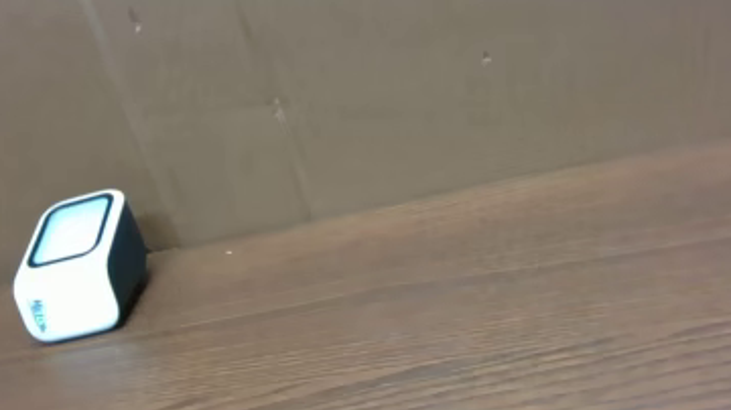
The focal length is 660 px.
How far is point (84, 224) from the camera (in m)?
0.594
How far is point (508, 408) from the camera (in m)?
0.353
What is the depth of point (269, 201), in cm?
65.9
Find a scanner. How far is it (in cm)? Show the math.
Location: (80, 266)
Opposite edges: (13, 284), (146, 250)
Apparent size = √((146 − 13)² + (284 − 250)²) = 137 px
Actual size ≈ 12.2 cm
Depth = focal length × actual size / apparent size = 660 × 12.2 / 137 = 58.8 cm
